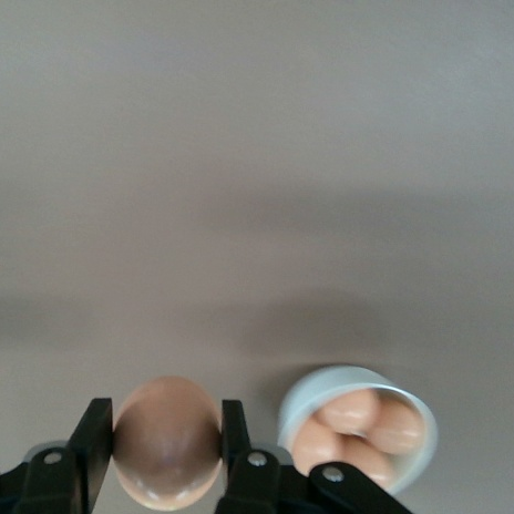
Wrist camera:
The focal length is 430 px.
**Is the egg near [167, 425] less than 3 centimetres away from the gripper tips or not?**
yep

